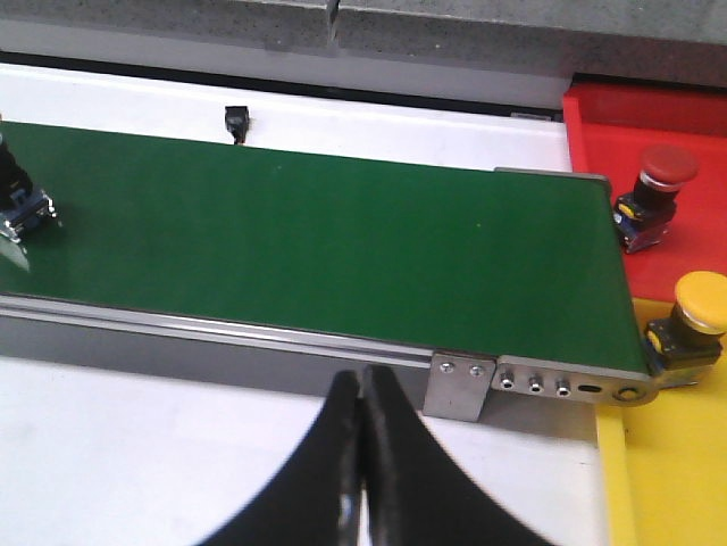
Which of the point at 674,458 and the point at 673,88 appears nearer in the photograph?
the point at 674,458

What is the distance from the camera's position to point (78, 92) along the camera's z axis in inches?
21.96

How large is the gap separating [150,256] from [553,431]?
0.851 feet

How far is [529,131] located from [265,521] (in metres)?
0.517

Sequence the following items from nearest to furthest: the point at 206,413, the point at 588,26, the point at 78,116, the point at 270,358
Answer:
1. the point at 270,358
2. the point at 206,413
3. the point at 588,26
4. the point at 78,116

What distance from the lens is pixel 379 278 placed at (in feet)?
1.056

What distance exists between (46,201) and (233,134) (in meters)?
0.202

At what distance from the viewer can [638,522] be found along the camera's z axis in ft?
0.980

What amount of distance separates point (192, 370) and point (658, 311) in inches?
11.68

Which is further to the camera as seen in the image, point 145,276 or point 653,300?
point 653,300

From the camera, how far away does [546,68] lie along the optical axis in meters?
0.498

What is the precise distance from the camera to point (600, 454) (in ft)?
0.980

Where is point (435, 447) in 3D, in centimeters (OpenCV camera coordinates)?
(1.1, 2.7, 8.2)

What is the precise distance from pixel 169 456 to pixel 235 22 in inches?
14.82

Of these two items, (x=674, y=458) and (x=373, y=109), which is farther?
(x=373, y=109)

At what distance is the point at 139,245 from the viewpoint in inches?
13.23

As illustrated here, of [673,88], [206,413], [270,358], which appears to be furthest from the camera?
[673,88]

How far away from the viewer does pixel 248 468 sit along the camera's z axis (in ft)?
1.047

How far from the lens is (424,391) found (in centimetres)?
32.0

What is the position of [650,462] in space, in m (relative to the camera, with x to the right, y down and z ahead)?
(0.165, 0.115, 0.320)

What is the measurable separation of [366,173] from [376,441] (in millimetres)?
308

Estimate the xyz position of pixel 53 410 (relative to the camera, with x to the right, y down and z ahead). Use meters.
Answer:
(-0.185, 0.091, 0.341)

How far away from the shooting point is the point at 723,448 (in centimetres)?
32.6
